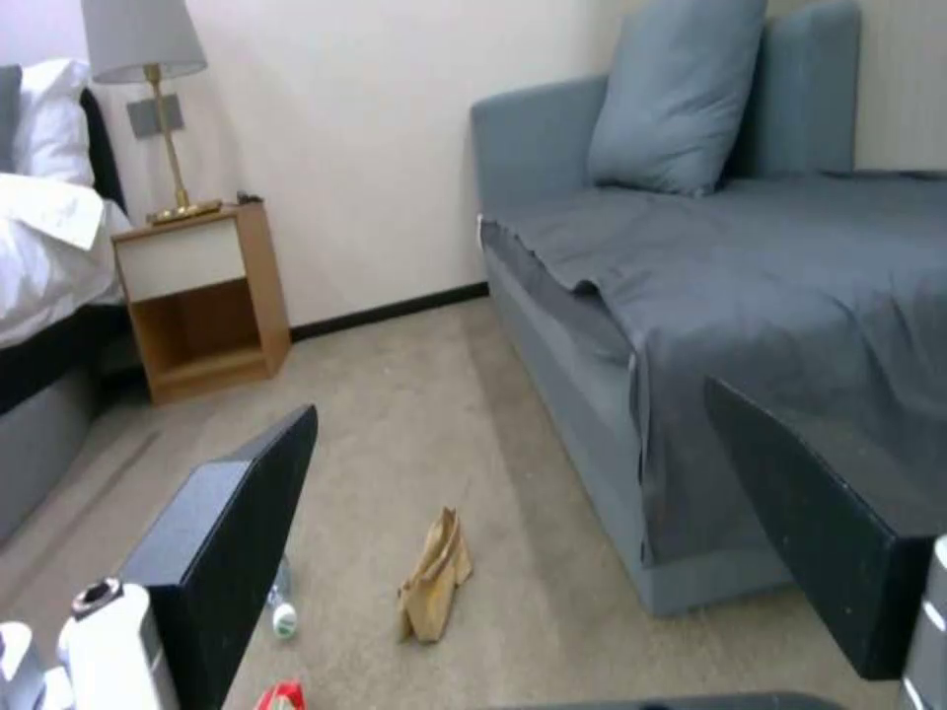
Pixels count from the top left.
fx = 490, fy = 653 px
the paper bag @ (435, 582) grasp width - 7.0 centimetres
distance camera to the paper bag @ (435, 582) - 70.8 centimetres
